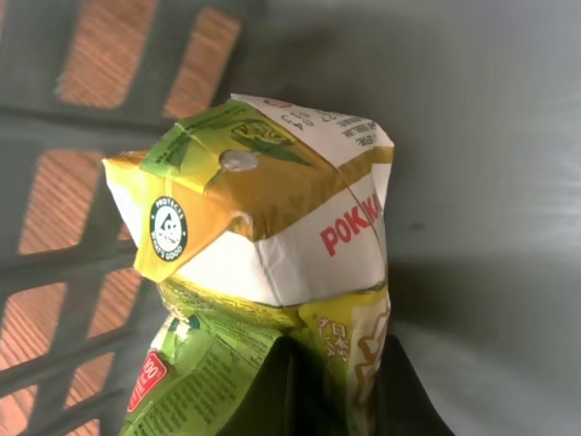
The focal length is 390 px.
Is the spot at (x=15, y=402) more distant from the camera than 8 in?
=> no
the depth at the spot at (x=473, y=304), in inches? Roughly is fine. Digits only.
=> 4
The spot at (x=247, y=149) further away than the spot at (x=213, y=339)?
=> no
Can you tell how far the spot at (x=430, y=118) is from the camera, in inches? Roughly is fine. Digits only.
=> 4
